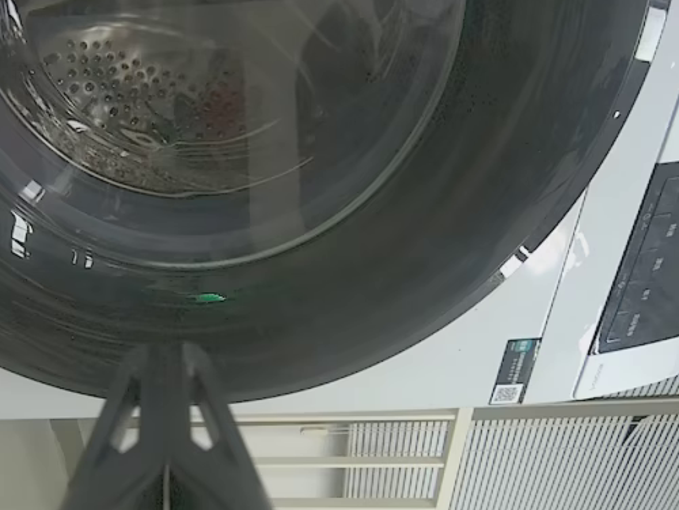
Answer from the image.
Between the spot at (231,348) and the spot at (588,279), the object deeper in the scene is the spot at (588,279).
Measured in 3D, the distance from the spot at (190,323) to the spot at (496,259) is 20.1 centimetres.
With the spot at (496,259) set to zero depth, the spot at (606,221) sits at 8.3 centimetres.
The direct distance between the spot at (588,279) and the spot at (378,329) works out to 18.0 centimetres.
The depth of the spot at (190,323) is 45.3 centimetres.
The distance from the camera to the spot at (378,329) is 46.3 centimetres.
